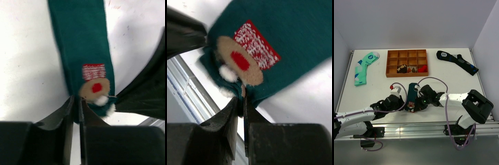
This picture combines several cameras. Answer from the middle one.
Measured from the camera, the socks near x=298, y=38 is 10 centimeters away.
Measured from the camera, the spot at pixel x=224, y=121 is 8 centimeters away.
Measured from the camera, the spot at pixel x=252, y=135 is 3 centimeters away.
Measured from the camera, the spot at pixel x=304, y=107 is 13 centimeters away.
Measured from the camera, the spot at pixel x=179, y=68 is 25 centimeters away.
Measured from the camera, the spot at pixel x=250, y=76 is 13 centimeters away.
